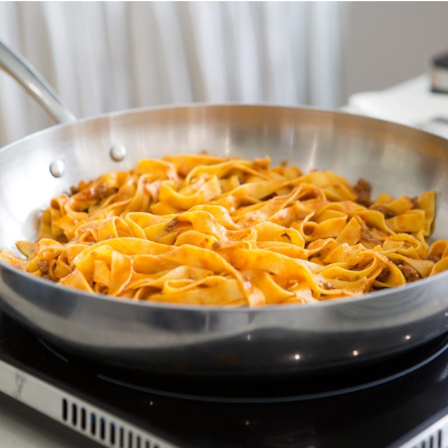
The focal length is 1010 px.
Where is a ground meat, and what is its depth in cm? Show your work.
Pixel: (363, 192)
Edges: (361, 177), (365, 206)
Span in pixels = sqrt((365 - 361)^2 + (206 - 177)^2) = 29 px
Real span: about 1.8 cm
Depth = focal length * real span / span in pixels = 1010 * 1.8 / 29 = 62.7 cm
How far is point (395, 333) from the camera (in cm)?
44.7
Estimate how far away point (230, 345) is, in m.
0.432
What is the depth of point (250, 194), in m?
0.618
